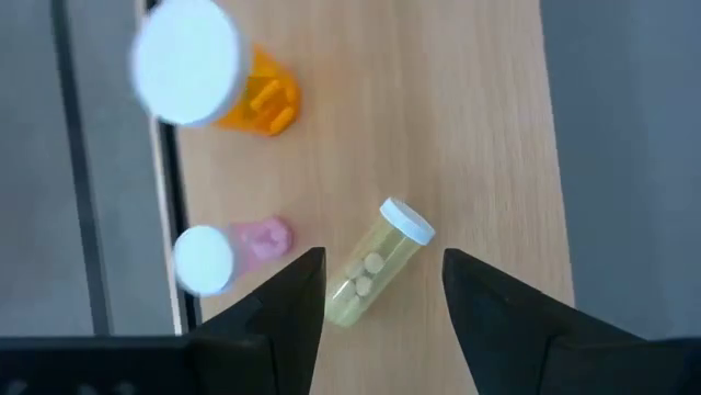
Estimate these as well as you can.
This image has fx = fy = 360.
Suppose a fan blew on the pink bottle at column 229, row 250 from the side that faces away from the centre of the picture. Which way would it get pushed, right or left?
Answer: right
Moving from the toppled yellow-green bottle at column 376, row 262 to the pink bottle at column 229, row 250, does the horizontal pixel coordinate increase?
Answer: no
